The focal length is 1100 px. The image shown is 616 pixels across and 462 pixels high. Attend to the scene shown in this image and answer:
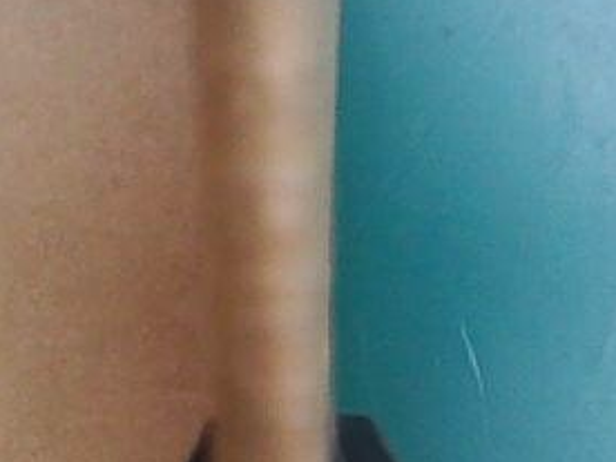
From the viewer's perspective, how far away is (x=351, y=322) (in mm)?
191

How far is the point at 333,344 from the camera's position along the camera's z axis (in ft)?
0.63

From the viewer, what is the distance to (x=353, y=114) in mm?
184

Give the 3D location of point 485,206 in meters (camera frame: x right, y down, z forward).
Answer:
(0.030, -0.004, 0.185)

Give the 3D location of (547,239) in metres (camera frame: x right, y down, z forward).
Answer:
(0.040, 0.001, 0.185)

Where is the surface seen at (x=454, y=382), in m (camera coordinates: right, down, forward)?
(0.025, 0.026, 0.192)

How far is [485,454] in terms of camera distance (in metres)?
0.20

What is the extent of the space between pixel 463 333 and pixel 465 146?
33 mm

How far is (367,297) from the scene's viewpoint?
0.624ft

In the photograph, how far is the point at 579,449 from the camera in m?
0.19

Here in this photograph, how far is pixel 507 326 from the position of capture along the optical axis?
0.19m

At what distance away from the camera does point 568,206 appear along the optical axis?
7.22 inches

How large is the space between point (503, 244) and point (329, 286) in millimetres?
30

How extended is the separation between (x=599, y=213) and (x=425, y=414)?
1.80 inches

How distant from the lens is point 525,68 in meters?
0.18
